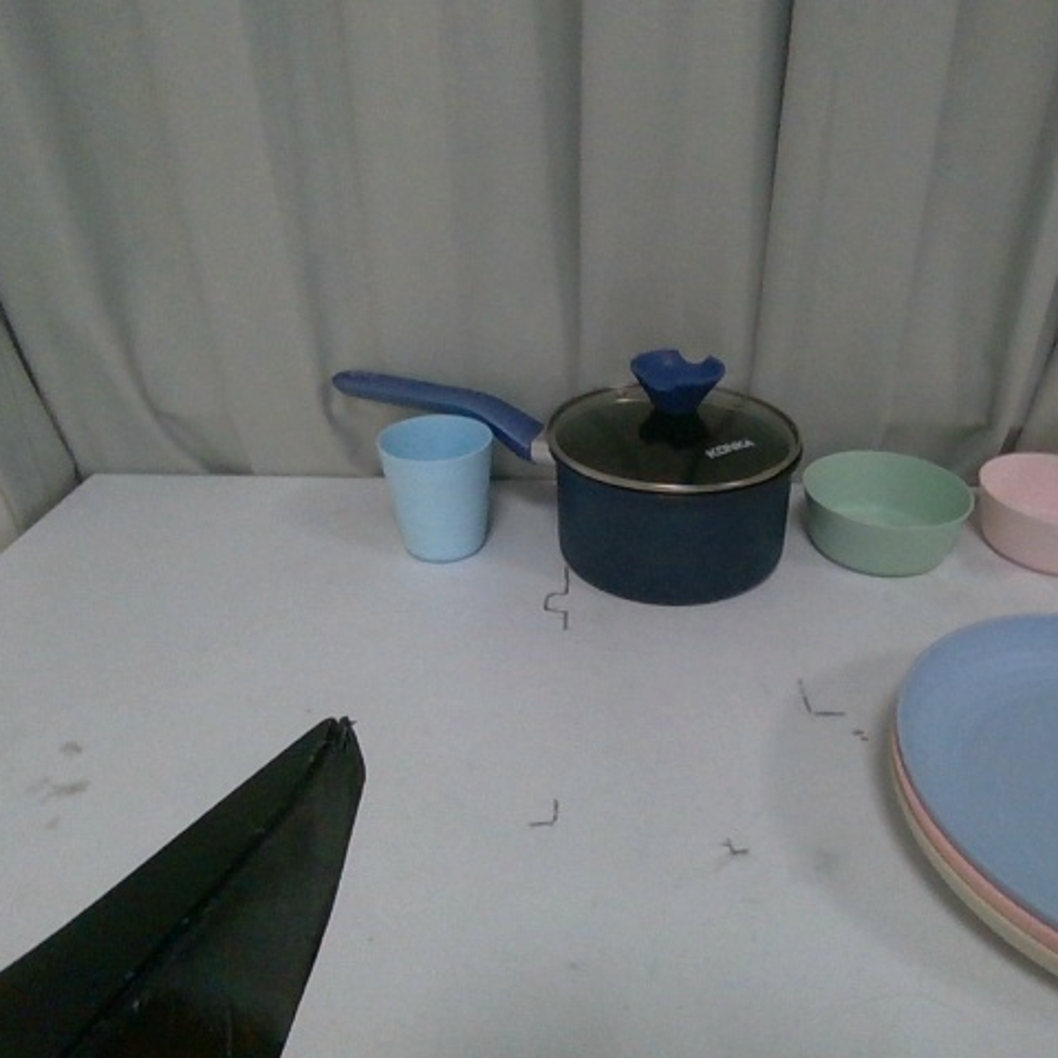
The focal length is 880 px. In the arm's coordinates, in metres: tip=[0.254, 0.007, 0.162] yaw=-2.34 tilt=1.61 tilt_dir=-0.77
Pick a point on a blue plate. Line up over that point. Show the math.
Blue plate: pixel (1041, 750)
Where the gripper would land: below the picture
Gap right in the picture ≈ 0.216 m
Gap up in the picture ≈ 0.267 m
Picture right, in the arm's axes = (cos(yaw), sin(yaw)) = (cos(-2.34), sin(-2.34)) = (-0.696, -0.718)
Picture up, in the arm's axes = (-sin(yaw), cos(yaw)) = (0.718, -0.696)
Move = gap right · picture right + gap up · picture up = 0.216 · (-0.696, -0.718) + 0.267 · (0.718, -0.696) = (0.041, -0.341) m
New position = tip + move = (0.254, 0.007) + (0.041, -0.341) = (0.295, -0.334) m
Length of the move = √(0.041² + (-0.341)²) = 0.343 m
Lined up to begin with (within 0.02 m)? 0.343 ≥ 0.02, so no
